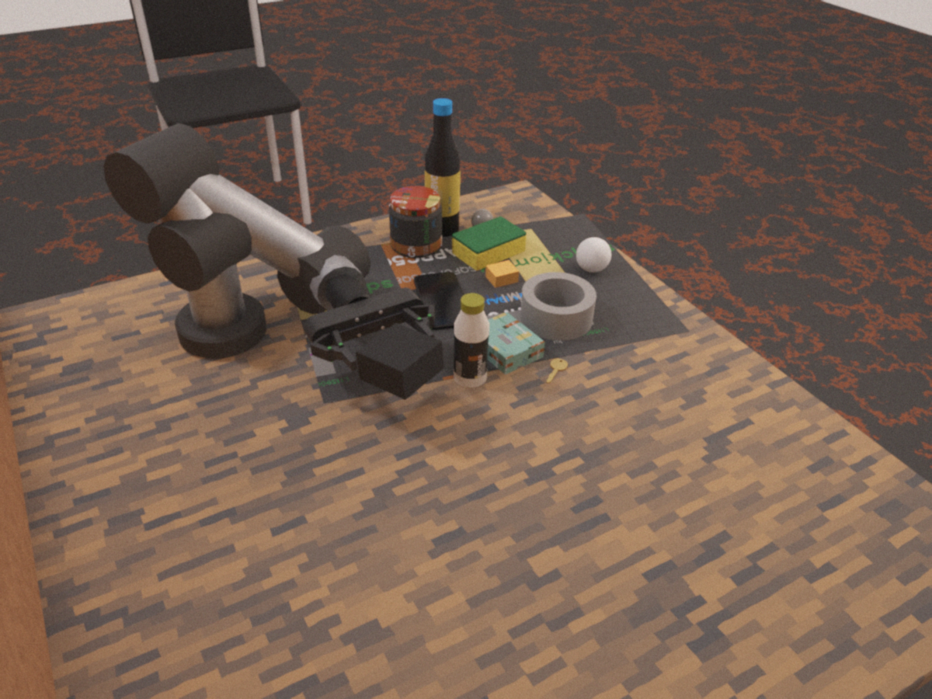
(1) please estimate depth for the sponge at 488,242
Solution: 1.29 m
(2) Depth of the point at 316,318 from the viewer?
Solution: 1.02 m
(3) Which one is farther, camera-wise: the point at 433,200 or the point at 889,473?
Solution: the point at 433,200
(4) What is the true 3D distance from the sponge at 488,242 to the block at 502,273?
Solution: 0.07 m
(5) camera to the box at 512,344 distance pls
Solution: 1.09 m
(6) Report the depth value at the point at 406,205.
Solution: 1.26 m
